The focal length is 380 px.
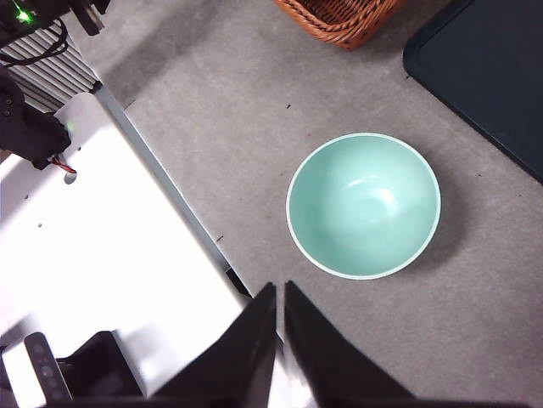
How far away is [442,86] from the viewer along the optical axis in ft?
1.183

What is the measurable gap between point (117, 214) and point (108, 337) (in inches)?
5.26

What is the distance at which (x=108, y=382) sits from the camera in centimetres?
36.4

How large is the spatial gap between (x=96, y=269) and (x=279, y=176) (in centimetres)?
22.9

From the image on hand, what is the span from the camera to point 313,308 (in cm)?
10.1

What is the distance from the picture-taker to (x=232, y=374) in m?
0.073

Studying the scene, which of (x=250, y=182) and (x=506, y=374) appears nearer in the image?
(x=506, y=374)

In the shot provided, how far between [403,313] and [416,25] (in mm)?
284

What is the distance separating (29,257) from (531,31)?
586 mm

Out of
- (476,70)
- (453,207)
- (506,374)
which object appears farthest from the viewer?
(476,70)

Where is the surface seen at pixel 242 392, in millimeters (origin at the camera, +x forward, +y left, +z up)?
(68, 6, -34)

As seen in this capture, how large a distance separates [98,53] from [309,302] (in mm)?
542

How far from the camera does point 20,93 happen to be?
423 mm

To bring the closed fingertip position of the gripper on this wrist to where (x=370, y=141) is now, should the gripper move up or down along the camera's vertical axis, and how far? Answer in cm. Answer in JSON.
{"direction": "up", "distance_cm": 8.2}

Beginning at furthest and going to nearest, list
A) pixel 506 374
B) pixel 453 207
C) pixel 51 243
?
pixel 51 243 → pixel 453 207 → pixel 506 374

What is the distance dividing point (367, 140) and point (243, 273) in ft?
0.561

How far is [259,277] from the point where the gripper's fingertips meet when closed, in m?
0.250

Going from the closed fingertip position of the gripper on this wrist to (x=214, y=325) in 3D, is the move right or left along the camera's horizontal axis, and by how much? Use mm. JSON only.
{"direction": "left", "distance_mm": 62}

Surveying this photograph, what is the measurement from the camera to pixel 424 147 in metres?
0.355

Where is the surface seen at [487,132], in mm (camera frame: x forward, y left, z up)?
(335, -182, 61)

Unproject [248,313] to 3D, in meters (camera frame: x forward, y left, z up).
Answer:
(0.098, 0.008, -0.028)

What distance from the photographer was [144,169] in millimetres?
445

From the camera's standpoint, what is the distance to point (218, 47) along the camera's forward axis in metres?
0.465

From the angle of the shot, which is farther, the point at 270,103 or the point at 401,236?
the point at 270,103

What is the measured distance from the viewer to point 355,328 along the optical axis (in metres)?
0.330

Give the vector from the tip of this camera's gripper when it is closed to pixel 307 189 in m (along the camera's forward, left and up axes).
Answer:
(0.219, -0.025, 0.042)

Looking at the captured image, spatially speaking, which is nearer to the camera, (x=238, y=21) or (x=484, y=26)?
(x=484, y=26)
